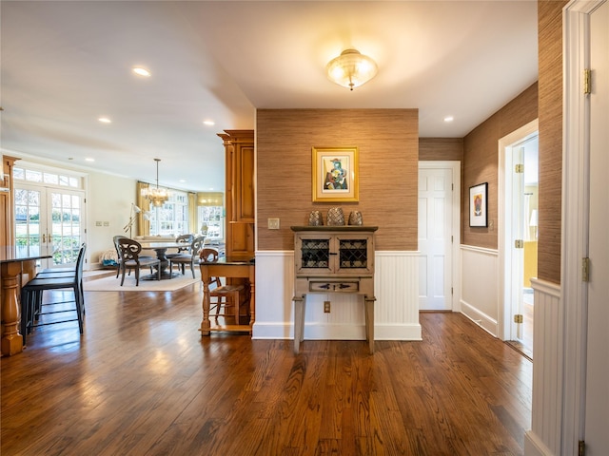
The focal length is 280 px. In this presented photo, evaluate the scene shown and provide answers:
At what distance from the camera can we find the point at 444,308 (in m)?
3.91

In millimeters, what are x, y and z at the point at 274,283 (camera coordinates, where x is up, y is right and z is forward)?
(-598, -322, 2984)

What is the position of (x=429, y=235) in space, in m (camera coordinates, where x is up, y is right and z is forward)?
(-0.10, 1.76, 3.90)

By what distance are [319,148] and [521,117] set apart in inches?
77.7

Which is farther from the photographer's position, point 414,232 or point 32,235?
point 32,235

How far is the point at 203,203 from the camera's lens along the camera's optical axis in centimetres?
1194

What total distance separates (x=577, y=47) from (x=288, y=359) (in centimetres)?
272

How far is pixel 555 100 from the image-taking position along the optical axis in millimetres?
1317

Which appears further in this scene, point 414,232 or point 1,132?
point 1,132

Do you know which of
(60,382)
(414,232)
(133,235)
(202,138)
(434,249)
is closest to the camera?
(60,382)

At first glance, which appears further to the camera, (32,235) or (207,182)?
(207,182)

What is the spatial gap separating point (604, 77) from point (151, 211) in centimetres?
1050

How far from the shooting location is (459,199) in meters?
3.88

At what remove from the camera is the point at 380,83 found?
7.88 ft

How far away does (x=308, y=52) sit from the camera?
6.53ft

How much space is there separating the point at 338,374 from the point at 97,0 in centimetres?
309

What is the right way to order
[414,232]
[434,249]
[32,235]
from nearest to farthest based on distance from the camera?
[414,232] → [434,249] → [32,235]

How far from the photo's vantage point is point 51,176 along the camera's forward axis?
249 inches

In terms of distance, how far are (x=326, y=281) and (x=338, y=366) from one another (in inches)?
28.6

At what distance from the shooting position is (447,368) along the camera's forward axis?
236 cm

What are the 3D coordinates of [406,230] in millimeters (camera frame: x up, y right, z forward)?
(-25, 1073, 2916)

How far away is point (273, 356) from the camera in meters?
2.58

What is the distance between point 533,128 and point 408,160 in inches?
42.5
